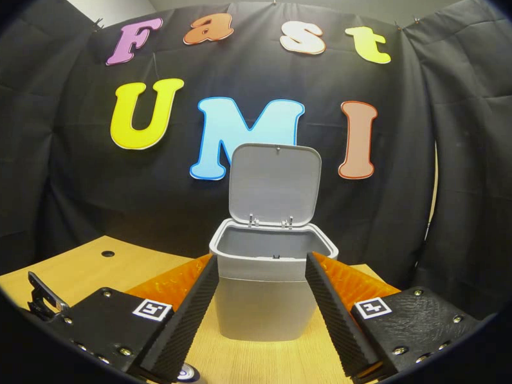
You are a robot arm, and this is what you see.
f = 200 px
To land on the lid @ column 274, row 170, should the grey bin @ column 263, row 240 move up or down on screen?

up

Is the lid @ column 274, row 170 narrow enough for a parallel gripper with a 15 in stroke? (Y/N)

Y

